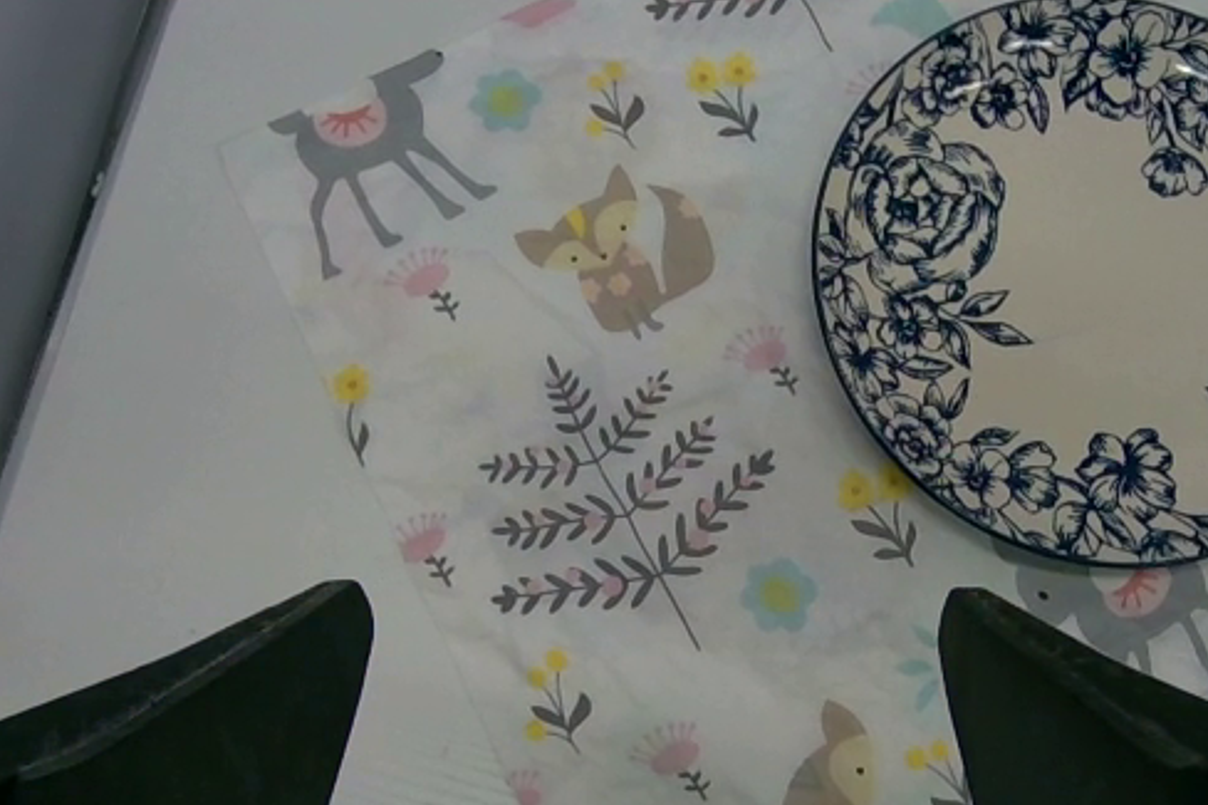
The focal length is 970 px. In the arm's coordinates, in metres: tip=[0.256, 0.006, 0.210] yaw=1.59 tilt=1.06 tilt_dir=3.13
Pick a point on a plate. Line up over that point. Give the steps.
Plate: at (1110, 281)
Spot straight below the gripper: (646, 641)
Gap right in the picture ≈ 0.172 m
Gap up in the picture ≈ 0.135 m
Picture right, in the arm's axes = (cos(yaw), sin(yaw)) = (cos(1.59), sin(1.59)) = (-0.019, 1.000)
Picture up, in the arm's axes = (-sin(yaw), cos(yaw)) = (-1.000, -0.019)
Move = gap right · picture right + gap up · picture up = 0.172 · (-0.019, 1.000) + 0.135 · (-1.000, -0.019) = (-0.138, 0.169) m
New position = tip + move = (0.256, 0.006) + (-0.138, 0.169) = (0.118, 0.175) m
Length of the move = √((-0.138)² + 0.169²) = 0.218 m
Lined up to begin with (within 0.02 m)? 0.218 ≥ 0.02, so no
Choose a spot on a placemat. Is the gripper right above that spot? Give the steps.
Placemat: at (627, 479)
Spot straight below the gripper: (646, 641)
Gap right in the picture ≈ -0.008 m
Gap up in the picture ≈ 0.058 m
Picture right, in the arm's axes = (cos(yaw), sin(yaw)) = (cos(1.59), sin(1.59)) = (-0.019, 1.000)
Picture up, in the arm's axes = (-sin(yaw), cos(yaw)) = (-1.000, -0.019)
Move = gap right · picture right + gap up · picture up = -0.008 · (-0.019, 1.000) + 0.058 · (-1.000, -0.019) = (-0.058, -0.009) m
New position = tip + move = (0.256, 0.006) + (-0.058, -0.009) = (0.198, -0.003) m
Length of the move = √((-0.058)² + (-0.009)²) = 0.059 m
Lined up (within 0.02 m)? 0.059 ≥ 0.02, so no
